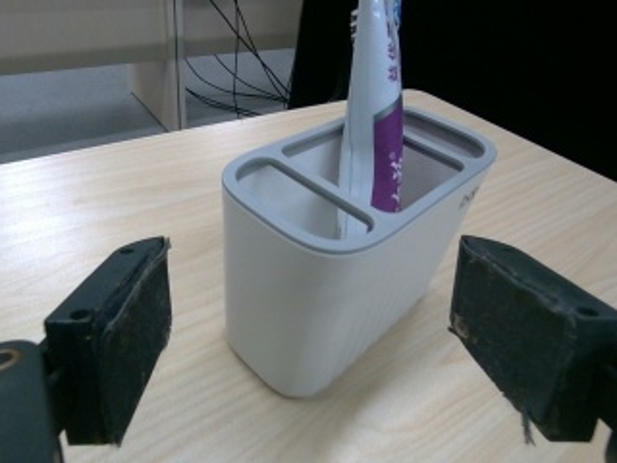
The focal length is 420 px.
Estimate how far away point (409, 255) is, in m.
0.197
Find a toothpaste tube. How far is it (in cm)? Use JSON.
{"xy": [371, 132], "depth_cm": 21.2}
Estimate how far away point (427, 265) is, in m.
0.240
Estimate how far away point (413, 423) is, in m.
0.222
